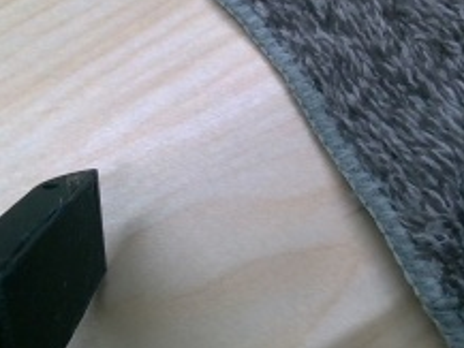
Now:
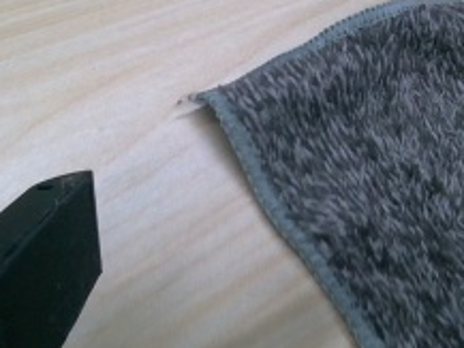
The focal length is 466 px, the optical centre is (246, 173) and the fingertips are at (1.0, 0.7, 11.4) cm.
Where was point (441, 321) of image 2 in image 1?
[388, 69]
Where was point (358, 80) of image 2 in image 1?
out of view
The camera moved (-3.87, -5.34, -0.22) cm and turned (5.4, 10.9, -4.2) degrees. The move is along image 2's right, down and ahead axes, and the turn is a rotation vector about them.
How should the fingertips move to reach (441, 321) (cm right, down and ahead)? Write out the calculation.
In image 1: (388, 69)
Lens distortion: small
With the camera's turn undone = (388, 69) rotated by (-5.4, -10.9, 4.2) degrees = (299, 124)
Shift in y = 124 - 321 = -197 px
Pixels from centre = 124 - 173 = -49 px
Depth = (focal length × move down - pixels from centre × move ahead) / shift = (466 × (-5.34) - (-49) × (-0.22)) / (-197) = (-2488.44 - 10.78) / (-197) = -2499.22 / (-197) = 12.7 cm
Right of the camera = (x - centre x) × depth / focal length = (441 - 246) × 12.7 / 466 = 5.3 cm
Down from the camera = (y - centre y) × depth / focal length = (321 - 173) × 12.7 / 466 = 4.0 cm
Offset = (right, down, depth) - fingertips = (5.3, 4.0, 12.7) - (1.0, 0.7, 11.4) = (4.3, 3.3, 1.3) cm
Between the fingers? no
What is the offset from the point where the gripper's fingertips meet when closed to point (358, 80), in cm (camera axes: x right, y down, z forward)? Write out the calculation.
In image 1: out of view, so can't triangulate
Depth ≈ 14.7 cm
Right of the camera = (x - centre x) × depth / focal length = (358 - 246) × 14.7 / 466 = 3.5 cm
Down from the camera = (y - centre y) × depth / focal length = (80 - 173) × 14.7 / 466 = -2.9 cm
Offset = (right, down, depth) - fingertips = (3.5, -2.9, 14.7) - (1.0, 0.7, 11.4) = (2.5, -3.6, 3.3) cm
Between the fingers? no
